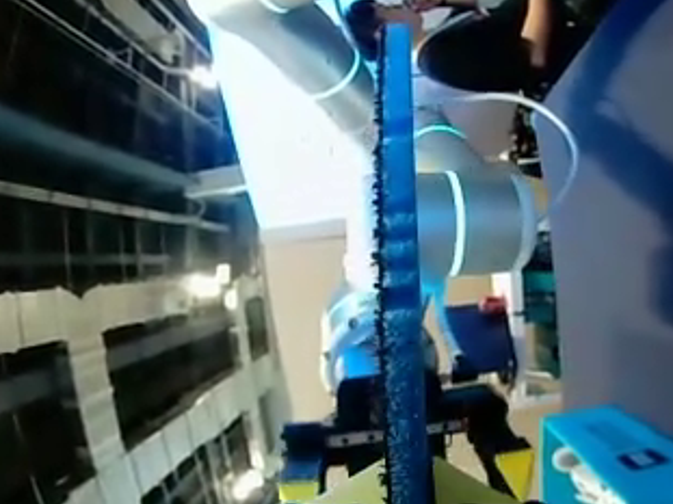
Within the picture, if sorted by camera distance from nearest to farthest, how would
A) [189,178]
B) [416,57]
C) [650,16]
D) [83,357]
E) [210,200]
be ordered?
[650,16] → [416,57] → [83,357] → [189,178] → [210,200]

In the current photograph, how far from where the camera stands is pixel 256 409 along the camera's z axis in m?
7.319

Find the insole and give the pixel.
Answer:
(397, 319)

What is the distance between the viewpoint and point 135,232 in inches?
218.35

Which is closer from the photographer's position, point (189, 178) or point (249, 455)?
point (189, 178)

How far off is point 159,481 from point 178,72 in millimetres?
5625

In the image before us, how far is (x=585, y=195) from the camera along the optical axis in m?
0.763

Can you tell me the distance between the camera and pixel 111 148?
5.086 meters

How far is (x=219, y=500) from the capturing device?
604.6 centimetres

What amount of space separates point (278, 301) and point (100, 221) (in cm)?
355.5

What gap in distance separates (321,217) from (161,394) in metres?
4.476

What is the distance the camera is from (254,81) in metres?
1.832

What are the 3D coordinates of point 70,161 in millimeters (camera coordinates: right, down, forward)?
(-3092, -1070, 4559)

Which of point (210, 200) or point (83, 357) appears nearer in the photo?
point (83, 357)

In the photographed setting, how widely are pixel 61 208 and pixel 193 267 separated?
2.413m

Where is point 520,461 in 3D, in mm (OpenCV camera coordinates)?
(84, 98, 185)

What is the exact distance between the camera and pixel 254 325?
7.298 m

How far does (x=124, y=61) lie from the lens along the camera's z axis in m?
5.247
